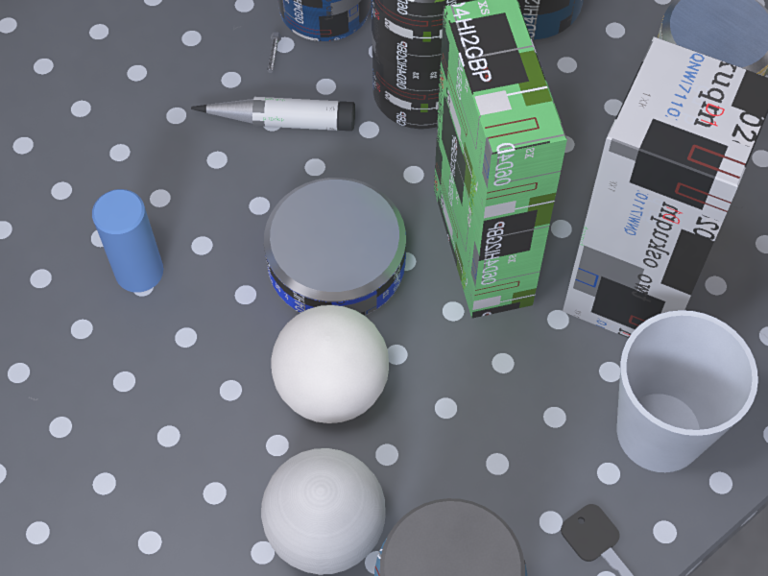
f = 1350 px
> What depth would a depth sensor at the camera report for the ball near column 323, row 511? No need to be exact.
69 centimeters.
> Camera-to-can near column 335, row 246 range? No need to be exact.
80 centimeters.
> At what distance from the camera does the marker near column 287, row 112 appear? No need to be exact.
86 centimeters.
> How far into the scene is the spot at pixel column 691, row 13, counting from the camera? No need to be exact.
77 centimeters.
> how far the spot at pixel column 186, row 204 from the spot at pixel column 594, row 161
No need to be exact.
26 centimeters.
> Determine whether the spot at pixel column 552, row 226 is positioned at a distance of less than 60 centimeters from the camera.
No.
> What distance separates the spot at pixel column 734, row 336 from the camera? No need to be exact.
71 centimeters.
